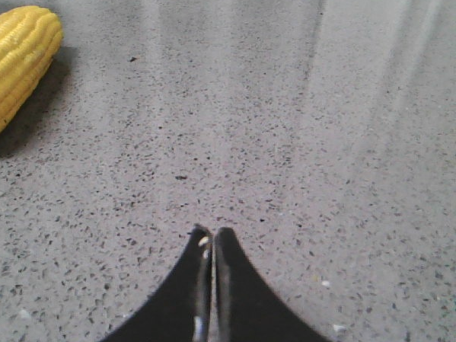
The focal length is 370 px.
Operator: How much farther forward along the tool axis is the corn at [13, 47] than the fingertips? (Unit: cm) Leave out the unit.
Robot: 14.2
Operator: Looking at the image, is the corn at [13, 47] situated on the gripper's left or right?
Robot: left
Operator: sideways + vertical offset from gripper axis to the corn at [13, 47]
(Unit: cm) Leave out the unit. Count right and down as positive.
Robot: -12.3, -5.0
